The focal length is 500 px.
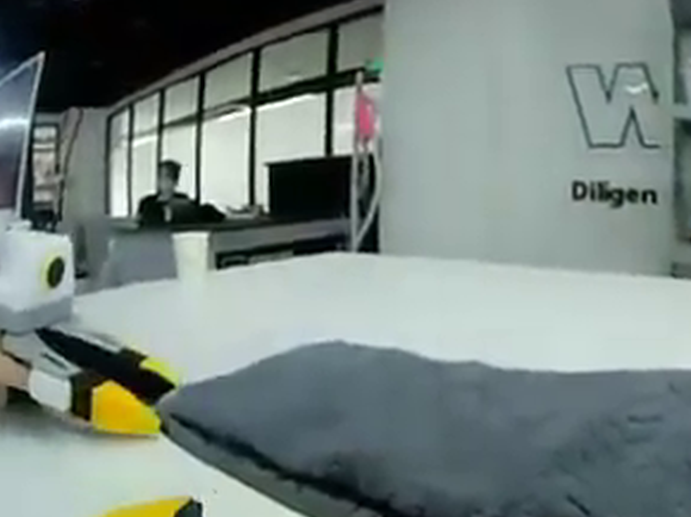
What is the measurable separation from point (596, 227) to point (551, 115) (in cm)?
65.7

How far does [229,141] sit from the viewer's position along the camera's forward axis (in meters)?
5.002

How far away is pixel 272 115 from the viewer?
4.547 m

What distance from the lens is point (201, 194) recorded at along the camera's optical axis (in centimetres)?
539.7

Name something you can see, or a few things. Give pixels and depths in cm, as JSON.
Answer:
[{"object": "towel", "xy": [518, 441], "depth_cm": 23.1}]

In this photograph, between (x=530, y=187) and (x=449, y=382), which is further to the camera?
(x=530, y=187)

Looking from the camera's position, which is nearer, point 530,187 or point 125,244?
point 530,187

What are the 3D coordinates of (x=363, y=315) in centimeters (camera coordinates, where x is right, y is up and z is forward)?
(2.2, -7.0, 61.8)

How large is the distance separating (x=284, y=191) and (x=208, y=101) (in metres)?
1.771

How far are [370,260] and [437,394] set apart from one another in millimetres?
869

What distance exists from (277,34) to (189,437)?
471.7cm

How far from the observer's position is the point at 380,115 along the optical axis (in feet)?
9.927

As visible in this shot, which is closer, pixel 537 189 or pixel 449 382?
pixel 449 382

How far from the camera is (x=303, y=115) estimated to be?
169.35 inches

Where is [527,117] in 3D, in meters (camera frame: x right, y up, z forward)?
(0.962, 0.783, 2.547)

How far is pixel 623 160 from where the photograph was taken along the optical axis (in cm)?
224.4

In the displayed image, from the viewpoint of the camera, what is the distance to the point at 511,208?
267.7 centimetres

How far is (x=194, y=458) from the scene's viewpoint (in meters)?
0.277
